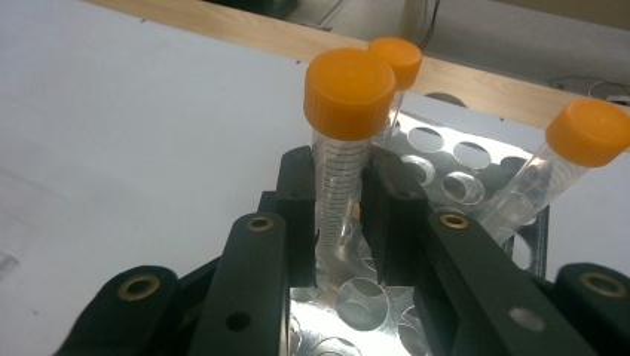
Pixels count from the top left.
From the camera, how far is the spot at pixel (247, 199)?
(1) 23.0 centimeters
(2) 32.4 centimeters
(1)

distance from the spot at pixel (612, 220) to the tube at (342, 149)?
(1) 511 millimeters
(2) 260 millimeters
(2)

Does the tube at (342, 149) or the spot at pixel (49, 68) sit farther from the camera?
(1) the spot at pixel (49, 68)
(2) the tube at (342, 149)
(1)

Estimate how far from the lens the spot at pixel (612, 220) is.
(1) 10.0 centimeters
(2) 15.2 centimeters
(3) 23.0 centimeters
(3)

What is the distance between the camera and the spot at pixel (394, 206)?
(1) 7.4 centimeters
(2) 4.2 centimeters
(1)

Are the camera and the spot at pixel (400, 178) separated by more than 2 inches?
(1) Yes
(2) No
(1)

